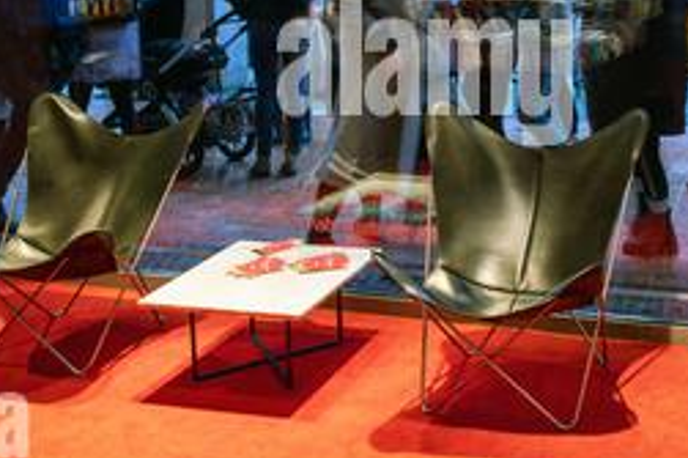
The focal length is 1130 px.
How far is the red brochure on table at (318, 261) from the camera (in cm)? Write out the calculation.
Opposite edges: (293, 265), (350, 260)
Actual size ≈ 21.0 cm
Size in pixels = √((350 - 293)² + (265 - 260)²) = 57 px
Distance = focal length × actual size / size in pixels = 1130 × 21.0 / 57 = 416.3 cm
